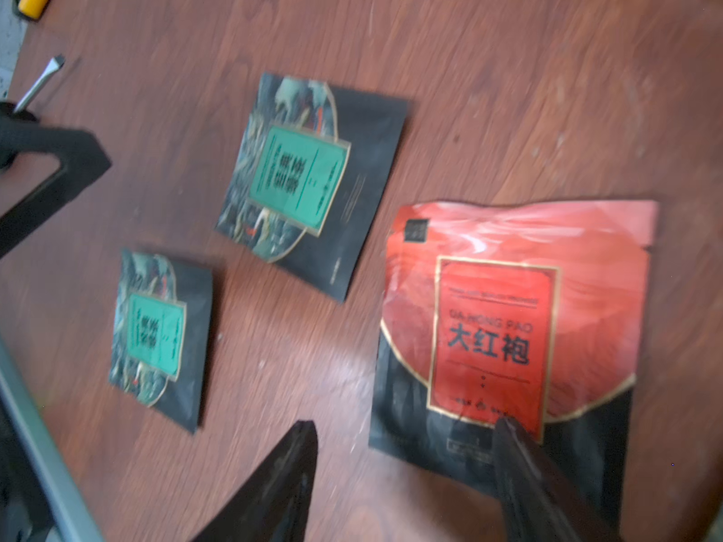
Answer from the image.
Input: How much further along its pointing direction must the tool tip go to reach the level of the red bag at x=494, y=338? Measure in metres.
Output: Roughly 0.017 m ahead of the tips.
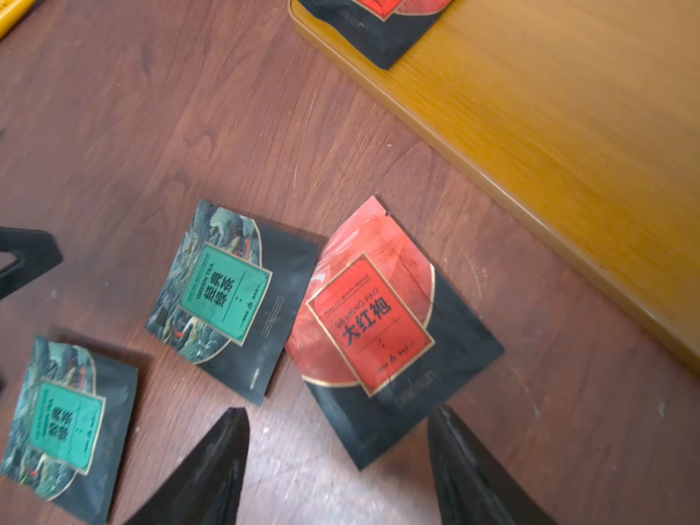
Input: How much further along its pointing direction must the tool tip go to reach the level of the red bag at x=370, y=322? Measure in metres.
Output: Roughly 0.051 m ahead of the tips.
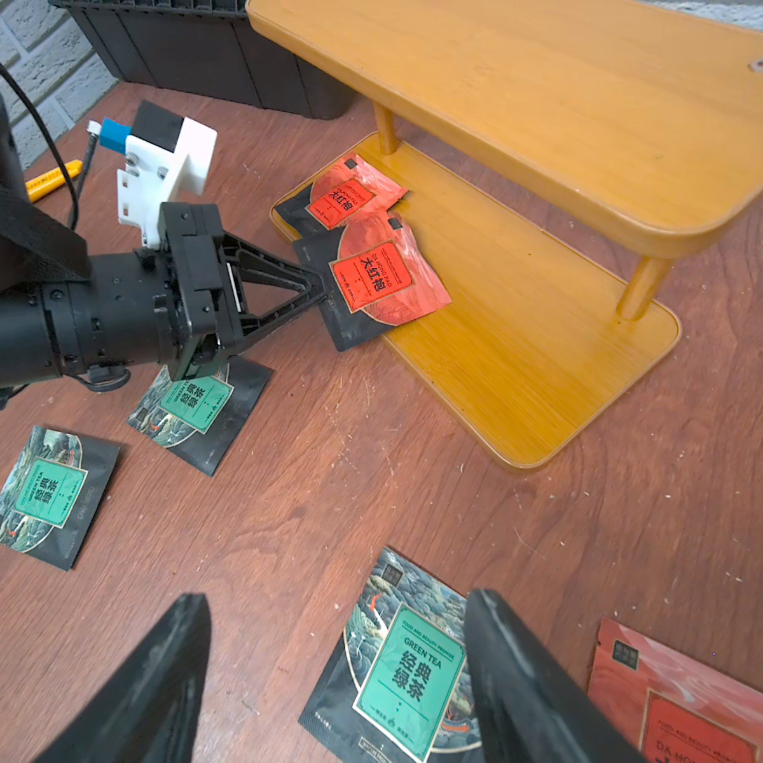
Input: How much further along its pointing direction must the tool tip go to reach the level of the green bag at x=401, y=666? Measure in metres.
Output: Roughly 0.069 m ahead of the tips.
